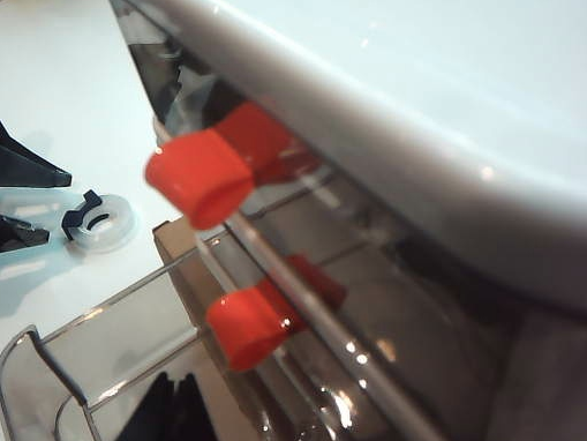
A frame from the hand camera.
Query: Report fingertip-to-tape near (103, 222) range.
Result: Around 0.321 meters, I'd say.
